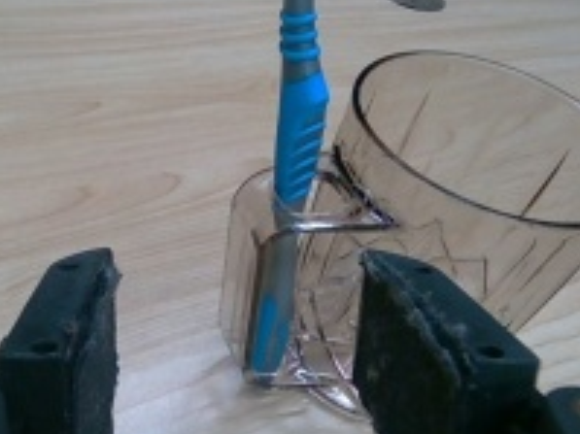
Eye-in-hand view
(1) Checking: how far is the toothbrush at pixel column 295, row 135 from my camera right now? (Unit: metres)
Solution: 0.152
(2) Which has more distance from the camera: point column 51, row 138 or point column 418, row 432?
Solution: point column 51, row 138
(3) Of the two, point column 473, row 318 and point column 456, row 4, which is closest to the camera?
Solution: point column 473, row 318
